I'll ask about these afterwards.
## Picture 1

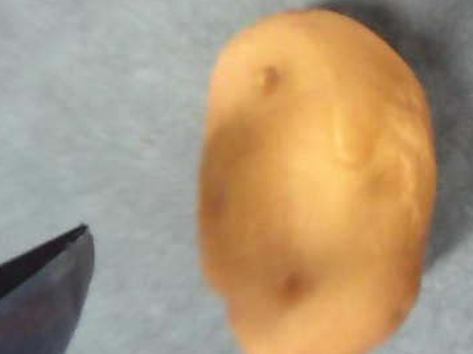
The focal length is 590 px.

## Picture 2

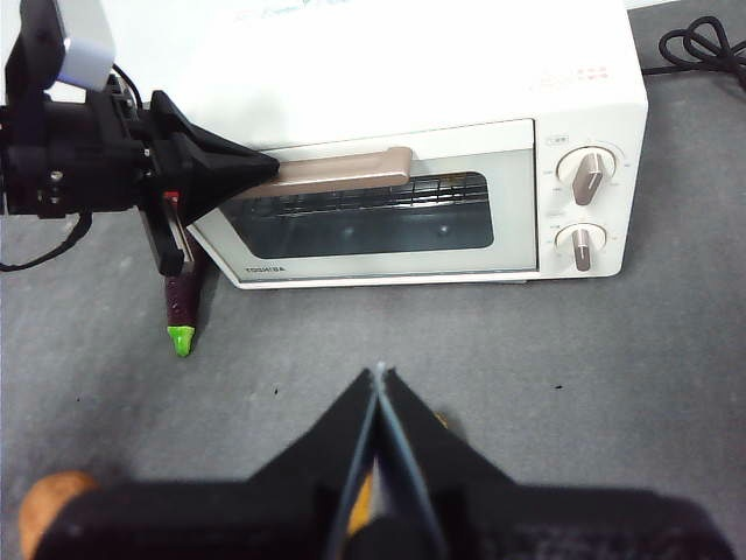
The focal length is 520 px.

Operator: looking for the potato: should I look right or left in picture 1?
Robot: right
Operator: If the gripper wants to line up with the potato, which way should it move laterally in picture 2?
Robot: left
